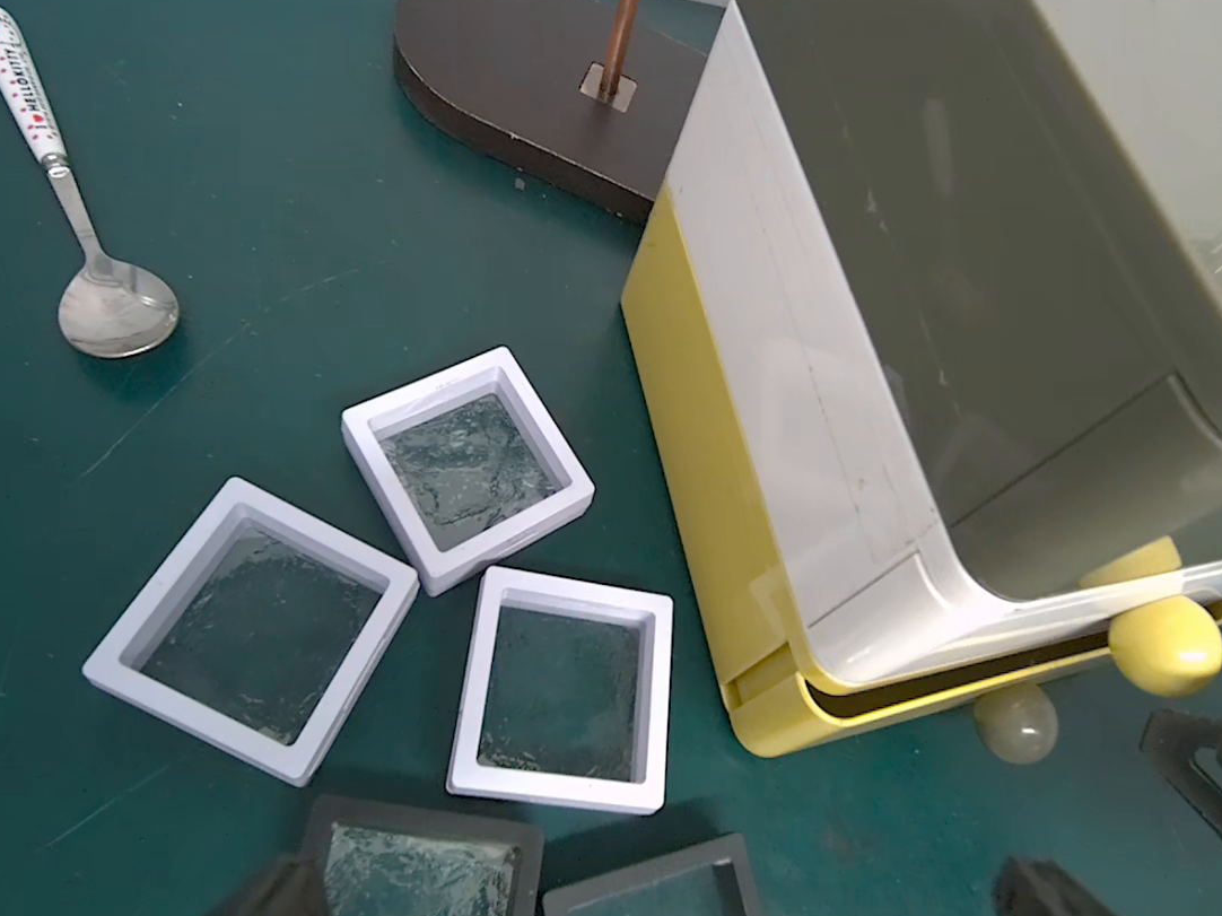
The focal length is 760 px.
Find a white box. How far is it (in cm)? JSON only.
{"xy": [241, 511], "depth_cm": 25.1}
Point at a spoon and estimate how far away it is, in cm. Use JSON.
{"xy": [113, 308], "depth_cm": 26.7}
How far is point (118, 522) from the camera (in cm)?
24.9
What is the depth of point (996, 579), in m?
0.159
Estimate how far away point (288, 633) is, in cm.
25.0
